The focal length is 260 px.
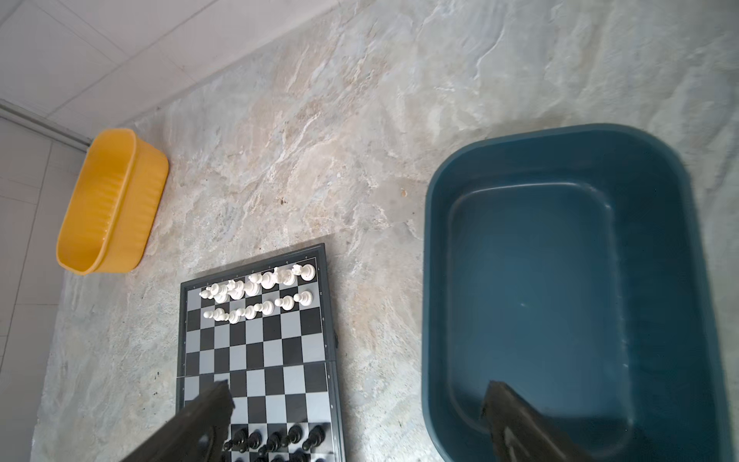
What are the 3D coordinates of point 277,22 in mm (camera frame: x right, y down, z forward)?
(-137, -368, 448)

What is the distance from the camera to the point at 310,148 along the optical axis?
37.4cm

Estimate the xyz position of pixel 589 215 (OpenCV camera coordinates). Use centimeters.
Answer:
(21.0, -2.9, 23.3)

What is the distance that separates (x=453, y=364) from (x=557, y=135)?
203mm

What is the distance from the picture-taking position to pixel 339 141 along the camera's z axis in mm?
357

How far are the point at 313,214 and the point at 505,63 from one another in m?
0.279

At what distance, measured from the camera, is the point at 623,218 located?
8.63 inches

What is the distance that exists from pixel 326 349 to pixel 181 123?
512mm

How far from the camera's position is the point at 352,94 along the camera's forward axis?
36.4cm

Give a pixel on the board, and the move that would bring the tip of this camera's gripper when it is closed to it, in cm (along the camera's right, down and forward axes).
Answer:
(259, 352), offset (-11.7, 6.7, 22.3)

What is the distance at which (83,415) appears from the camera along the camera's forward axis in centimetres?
46.1

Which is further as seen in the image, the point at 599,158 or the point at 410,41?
the point at 410,41

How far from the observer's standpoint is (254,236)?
1.261 feet

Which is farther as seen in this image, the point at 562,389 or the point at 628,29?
the point at 628,29

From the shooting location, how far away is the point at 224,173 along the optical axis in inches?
17.13

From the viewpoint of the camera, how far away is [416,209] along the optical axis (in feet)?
0.978

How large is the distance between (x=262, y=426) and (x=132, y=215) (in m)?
0.396

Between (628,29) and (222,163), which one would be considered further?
(222,163)

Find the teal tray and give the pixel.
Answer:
(439, 280)
